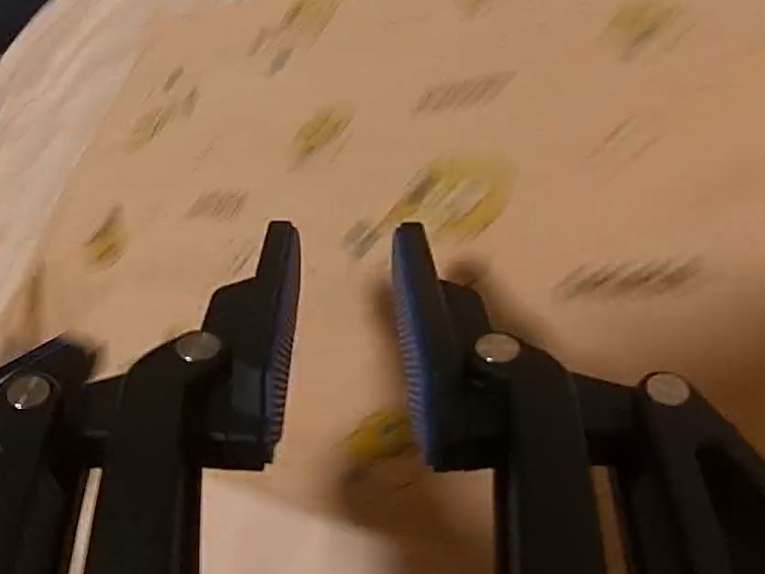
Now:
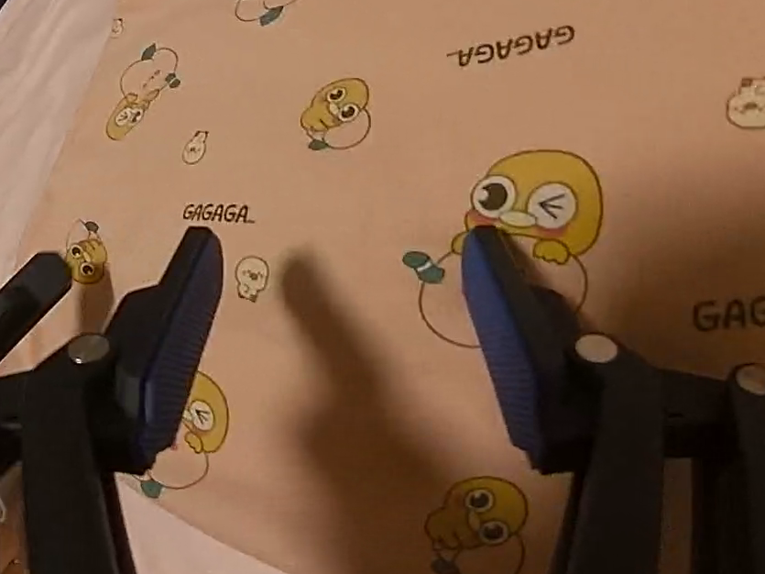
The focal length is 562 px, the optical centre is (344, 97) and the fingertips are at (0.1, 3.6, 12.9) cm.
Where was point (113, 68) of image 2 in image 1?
[135, 92]
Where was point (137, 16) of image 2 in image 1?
[162, 51]
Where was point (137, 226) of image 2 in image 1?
[150, 220]
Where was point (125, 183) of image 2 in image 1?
[136, 190]
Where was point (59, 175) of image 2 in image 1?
[76, 178]
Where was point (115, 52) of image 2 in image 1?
[139, 79]
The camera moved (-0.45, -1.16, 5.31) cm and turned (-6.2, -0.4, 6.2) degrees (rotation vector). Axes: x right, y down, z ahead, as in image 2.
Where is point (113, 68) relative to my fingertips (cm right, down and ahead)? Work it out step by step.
In image 1: (135, 92)
Lens distortion: too large to triangulate
Depth by eye ≈ 27.2 cm
Right of the camera ≈ -11.9 cm
Down from the camera ≈ -1.5 cm
Offset = (right, down, depth) − fingertips = (-11.9, -1.5, 27.2) − (0.1, 3.6, 12.9) = (-12.0, -5.1, 14.3) cm
Would closing now pinch that exact spot? no
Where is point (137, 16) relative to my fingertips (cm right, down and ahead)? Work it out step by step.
In image 1: (162, 51)
Lens distortion: too large to triangulate
Depth by eye ≈ 28.3 cm
Right of the camera ≈ -11.0 cm
Down from the camera ≈ -4.3 cm
Offset = (right, down, depth) − fingertips = (-11.0, -4.3, 28.3) − (0.1, 3.6, 12.9) = (-11.1, -7.9, 15.4) cm
Would closing now pinch that exact spot? no
